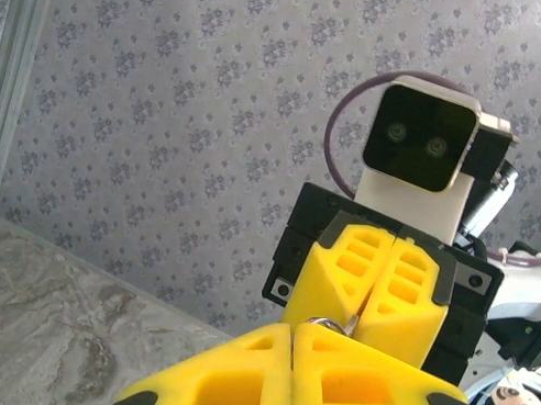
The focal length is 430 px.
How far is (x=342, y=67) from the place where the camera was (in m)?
0.70

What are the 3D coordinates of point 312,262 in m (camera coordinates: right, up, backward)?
(0.015, -0.021, -0.149)

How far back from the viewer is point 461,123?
17.6cm

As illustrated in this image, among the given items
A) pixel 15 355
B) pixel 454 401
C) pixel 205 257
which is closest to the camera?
pixel 454 401

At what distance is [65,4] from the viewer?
0.74 meters

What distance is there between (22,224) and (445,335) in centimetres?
91.4

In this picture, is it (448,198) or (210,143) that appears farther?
(210,143)

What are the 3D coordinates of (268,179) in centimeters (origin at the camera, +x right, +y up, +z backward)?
(-0.3, 4.2, -77.6)

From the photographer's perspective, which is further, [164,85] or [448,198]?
[164,85]

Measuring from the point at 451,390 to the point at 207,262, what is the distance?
0.80m

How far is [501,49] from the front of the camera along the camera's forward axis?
64.7cm

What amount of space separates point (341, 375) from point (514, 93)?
729mm

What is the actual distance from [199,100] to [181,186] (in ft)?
0.53

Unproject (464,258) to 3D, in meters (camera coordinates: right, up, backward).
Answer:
(0.090, -0.026, -0.199)

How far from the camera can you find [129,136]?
797 mm

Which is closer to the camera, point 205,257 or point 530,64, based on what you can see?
point 530,64

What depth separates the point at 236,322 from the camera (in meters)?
0.87

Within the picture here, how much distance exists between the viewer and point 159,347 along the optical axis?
71.1 cm

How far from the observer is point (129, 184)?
0.83 m

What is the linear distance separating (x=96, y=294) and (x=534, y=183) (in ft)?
2.51

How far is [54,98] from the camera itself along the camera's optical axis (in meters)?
0.80

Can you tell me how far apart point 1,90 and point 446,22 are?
2.546 ft

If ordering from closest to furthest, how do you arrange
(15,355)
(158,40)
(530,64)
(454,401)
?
(454,401)
(15,355)
(530,64)
(158,40)
